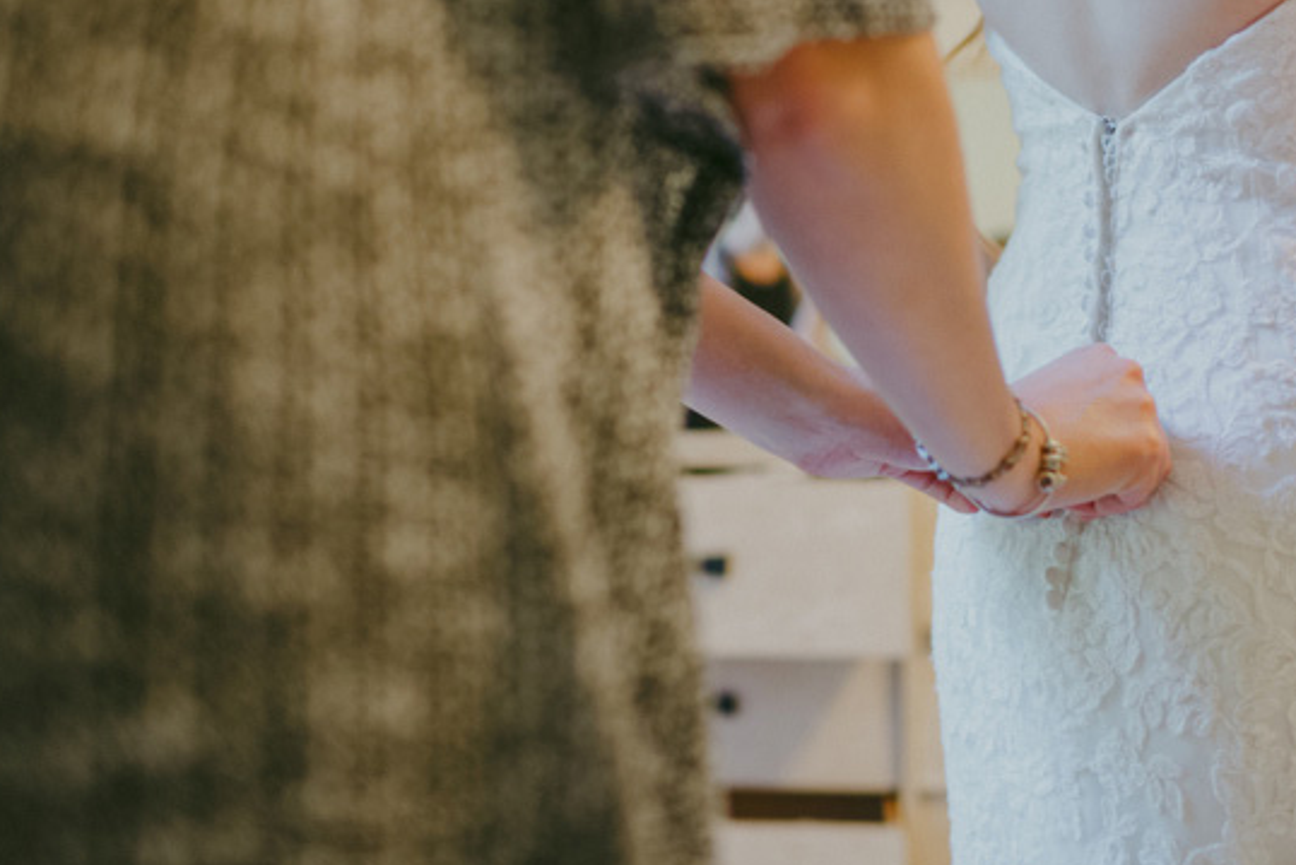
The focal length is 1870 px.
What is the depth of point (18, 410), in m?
0.550
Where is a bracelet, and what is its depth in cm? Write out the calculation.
Location: (993, 471)
Endpoints: (935, 475), (1044, 432)
Size in the image = sqrt((1044 - 935)^2 + (475 - 432)^2) = 117 px
True size: about 4.9 cm
Depth = focal length * true size / size in the image = 1870 * 4.9 / 117 = 78.3 cm
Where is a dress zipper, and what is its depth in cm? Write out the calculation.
Location: (1099, 333)
Endpoints: (1056, 608), (1114, 121)
Size in the image = sqrt((1114 - 1056)^2 + (608 - 121)^2) = 490 px
True size: about 23.7 cm
Depth = focal length * true size / size in the image = 1870 * 23.7 / 490 = 90.4 cm
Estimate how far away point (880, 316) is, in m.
0.684
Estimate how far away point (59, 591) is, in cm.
54.7
